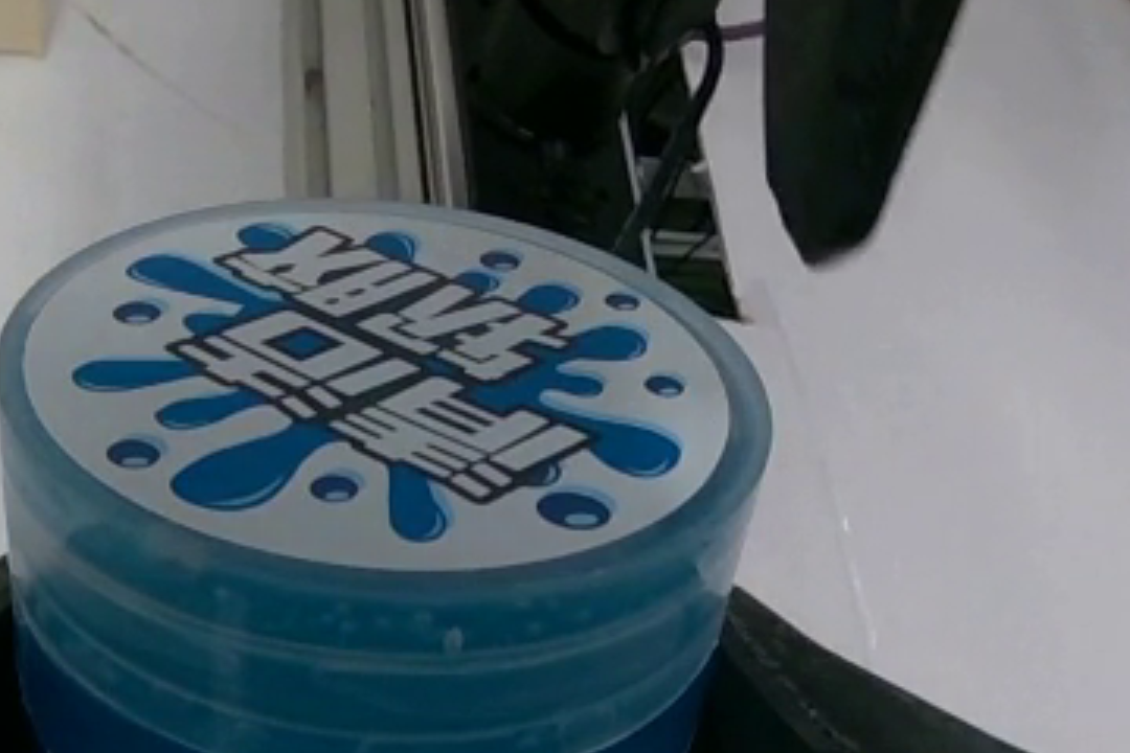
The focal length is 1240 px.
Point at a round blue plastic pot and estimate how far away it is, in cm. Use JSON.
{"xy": [384, 484], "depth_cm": 9.0}
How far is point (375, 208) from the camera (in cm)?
13.0
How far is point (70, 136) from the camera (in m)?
0.474
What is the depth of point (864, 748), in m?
0.085
